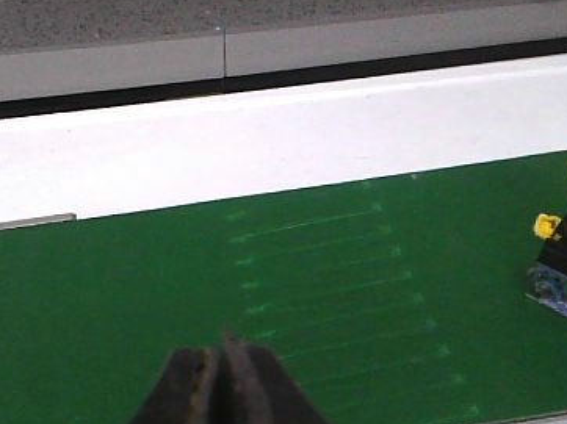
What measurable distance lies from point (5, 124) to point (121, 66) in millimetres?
95

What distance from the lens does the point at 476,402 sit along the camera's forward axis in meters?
0.32

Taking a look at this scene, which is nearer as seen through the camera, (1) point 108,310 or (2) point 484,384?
(2) point 484,384

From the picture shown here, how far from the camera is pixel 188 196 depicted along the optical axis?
50.0 centimetres

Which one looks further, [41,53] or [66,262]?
[41,53]

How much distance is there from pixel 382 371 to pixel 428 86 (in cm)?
31.3

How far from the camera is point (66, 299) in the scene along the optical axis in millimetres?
351

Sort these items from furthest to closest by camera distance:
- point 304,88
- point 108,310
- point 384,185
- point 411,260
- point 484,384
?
1. point 304,88
2. point 384,185
3. point 411,260
4. point 108,310
5. point 484,384

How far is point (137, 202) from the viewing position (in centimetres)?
49.5

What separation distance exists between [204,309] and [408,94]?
296 mm

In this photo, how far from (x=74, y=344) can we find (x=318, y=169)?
238 mm

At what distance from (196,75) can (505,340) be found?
32.5 cm

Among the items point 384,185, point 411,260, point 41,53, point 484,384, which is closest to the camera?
point 484,384

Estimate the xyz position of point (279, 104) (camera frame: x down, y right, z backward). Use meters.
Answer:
(-0.080, -0.003, -0.572)

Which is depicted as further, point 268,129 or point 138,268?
point 268,129

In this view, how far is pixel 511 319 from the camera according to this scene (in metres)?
0.35

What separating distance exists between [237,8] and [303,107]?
8.7cm

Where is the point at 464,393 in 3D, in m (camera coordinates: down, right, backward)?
(0.074, 0.073, -0.321)

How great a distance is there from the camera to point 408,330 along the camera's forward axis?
0.34 m

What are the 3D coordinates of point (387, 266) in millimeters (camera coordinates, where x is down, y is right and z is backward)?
(26, 49, -369)

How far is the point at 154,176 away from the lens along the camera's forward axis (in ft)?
1.69

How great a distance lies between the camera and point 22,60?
531 millimetres

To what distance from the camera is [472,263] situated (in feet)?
1.22
